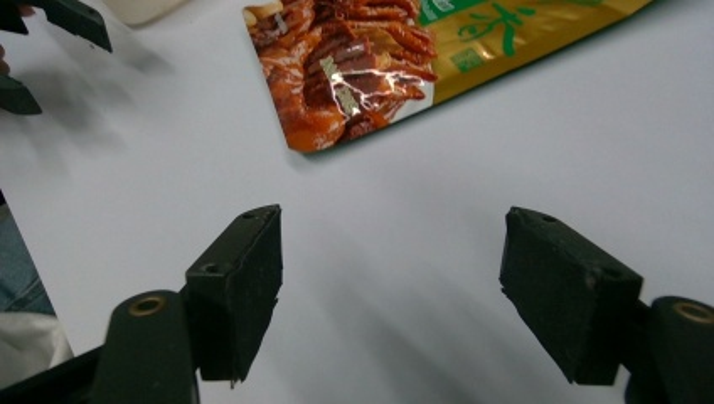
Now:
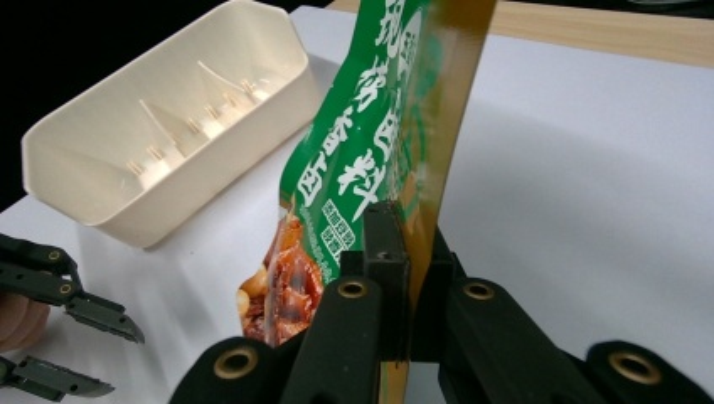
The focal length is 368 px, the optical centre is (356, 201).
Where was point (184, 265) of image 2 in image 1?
[182, 30]
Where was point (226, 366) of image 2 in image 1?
on the gripper
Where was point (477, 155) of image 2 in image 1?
out of view
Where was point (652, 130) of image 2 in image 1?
out of view
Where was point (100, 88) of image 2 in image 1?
out of view
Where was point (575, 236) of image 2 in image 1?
out of view
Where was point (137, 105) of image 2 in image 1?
out of view
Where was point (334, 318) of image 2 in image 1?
on the gripper
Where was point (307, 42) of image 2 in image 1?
out of view
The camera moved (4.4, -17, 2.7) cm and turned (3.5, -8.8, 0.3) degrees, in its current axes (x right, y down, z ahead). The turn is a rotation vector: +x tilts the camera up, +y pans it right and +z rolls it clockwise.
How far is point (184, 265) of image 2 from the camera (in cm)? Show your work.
Match in image 1: (182, 30)
Lens distortion: small
With the camera's turn undone = (182, 30) rotated by (-3.5, 8.8, -0.3) degrees = (250, 66)
Parallax in y = 66 - 265 = -199 px
Pixels from centre = 66 - 201 = -135 px
Depth = (focal length × move down - pixels from centre × move ahead) / parallax = (368 × (-17) - (-135) × 2.7) / (-199) = (-6256 - (-364.5)) / (-199) = -5891.5 / (-199) = 29.6 cm
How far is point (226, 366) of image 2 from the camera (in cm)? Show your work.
Match in image 1: it moves with the camera, so can't triangulate
Depth ≈ 5.5 cm
